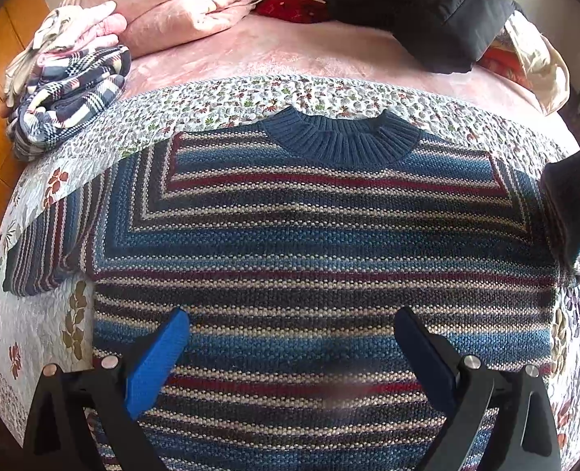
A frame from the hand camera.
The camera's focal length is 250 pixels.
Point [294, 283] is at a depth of 20.2cm.
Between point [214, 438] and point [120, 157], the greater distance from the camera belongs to point [120, 157].
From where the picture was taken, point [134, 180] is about 25.6cm away.
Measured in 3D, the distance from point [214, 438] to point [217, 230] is 18.7cm.
